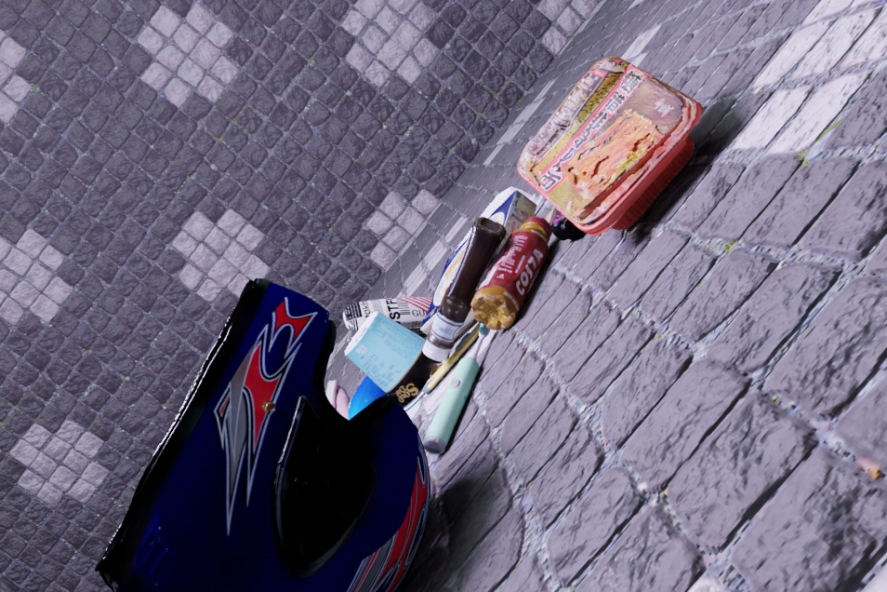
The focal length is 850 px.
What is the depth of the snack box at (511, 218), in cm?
125.0
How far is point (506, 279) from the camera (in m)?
1.25
